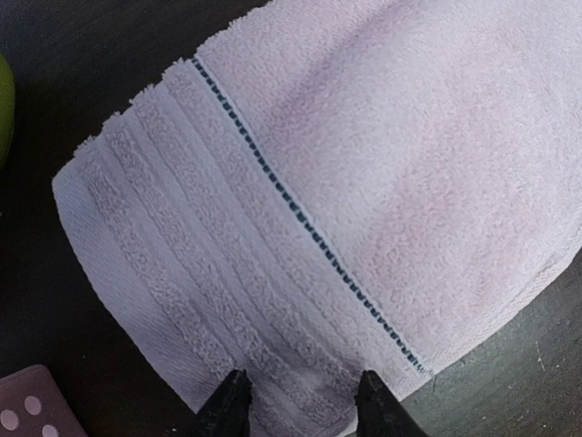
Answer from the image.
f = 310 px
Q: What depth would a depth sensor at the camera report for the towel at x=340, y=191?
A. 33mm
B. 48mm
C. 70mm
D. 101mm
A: D
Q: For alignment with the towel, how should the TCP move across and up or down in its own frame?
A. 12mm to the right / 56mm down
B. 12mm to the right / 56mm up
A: B
